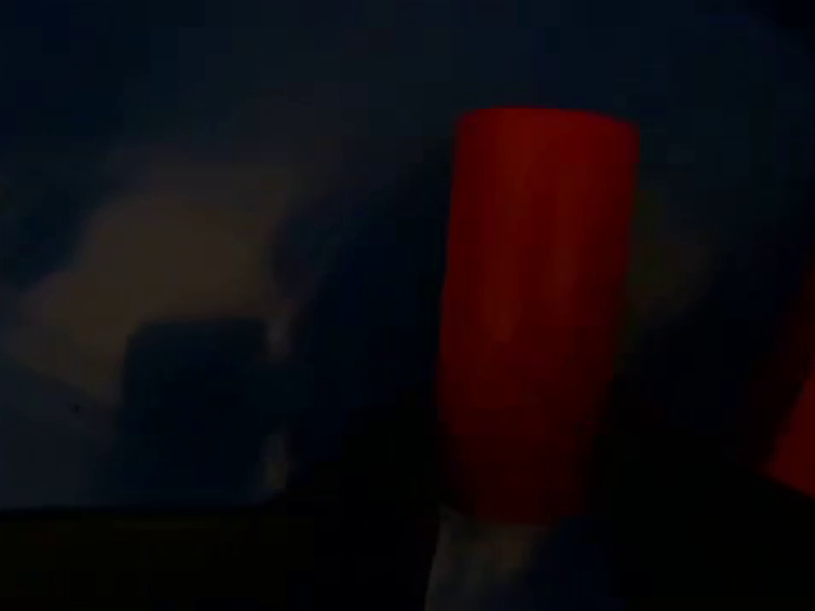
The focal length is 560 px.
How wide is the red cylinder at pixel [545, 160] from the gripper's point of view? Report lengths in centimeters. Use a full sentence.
A grasp on the red cylinder at pixel [545, 160] requires a jaw opening of about 3.1 centimetres.
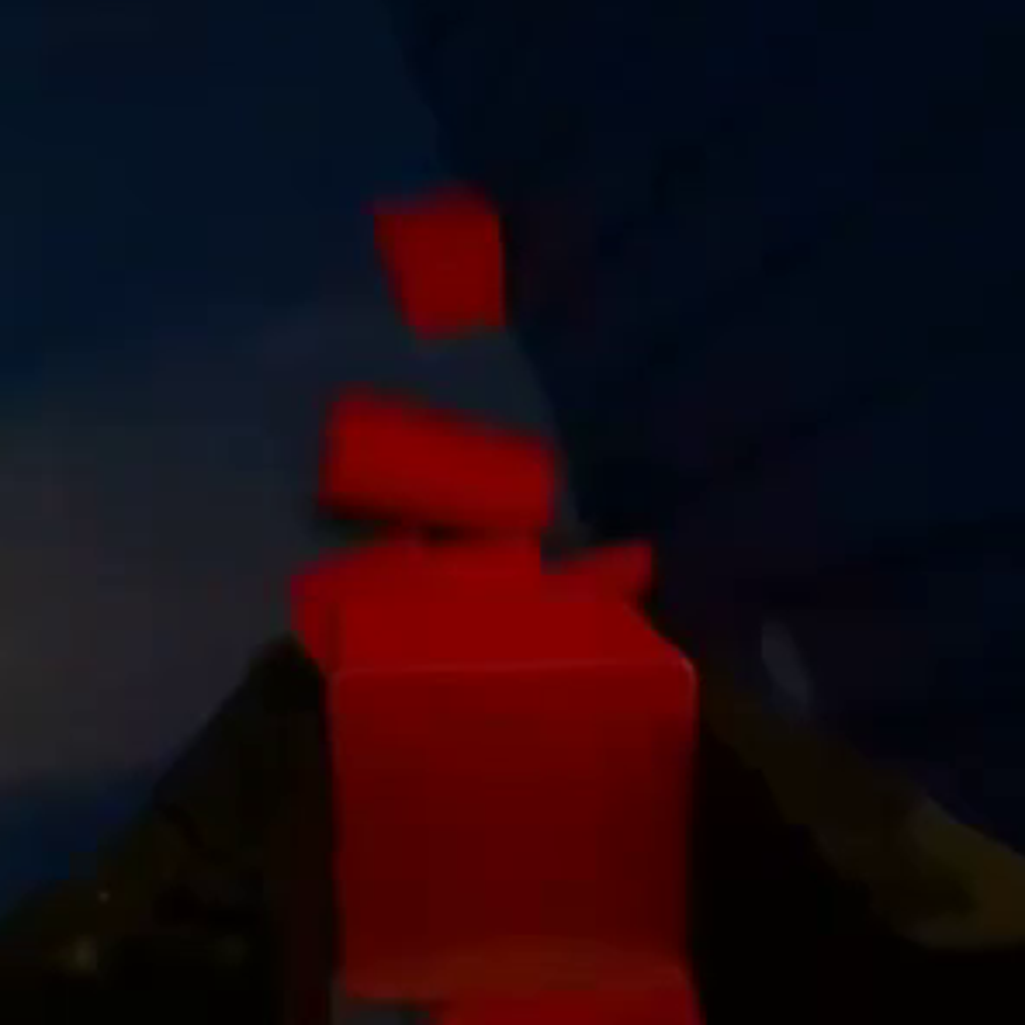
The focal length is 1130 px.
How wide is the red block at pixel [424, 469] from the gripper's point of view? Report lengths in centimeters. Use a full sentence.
A grasp on the red block at pixel [424, 469] requires a jaw opening of about 2.9 centimetres.
